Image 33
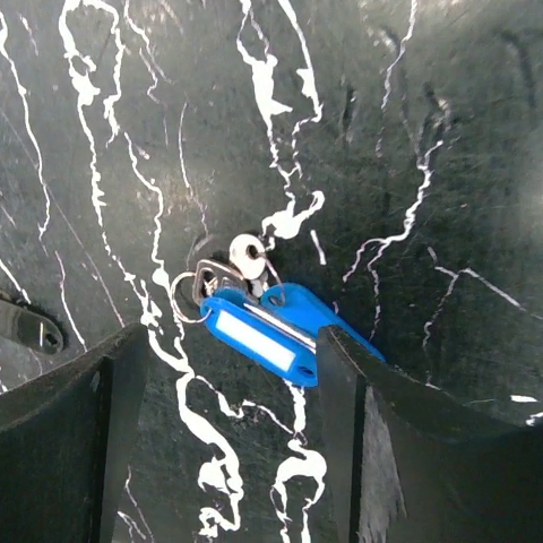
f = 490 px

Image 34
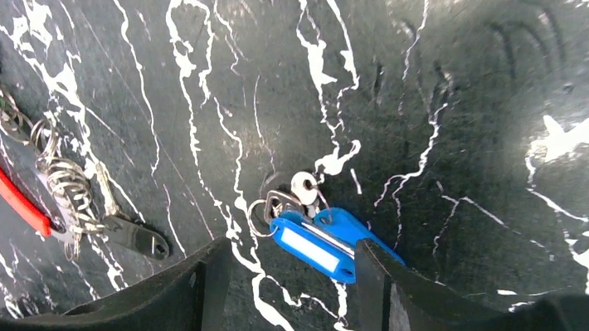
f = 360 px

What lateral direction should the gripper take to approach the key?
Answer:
left
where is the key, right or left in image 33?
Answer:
left
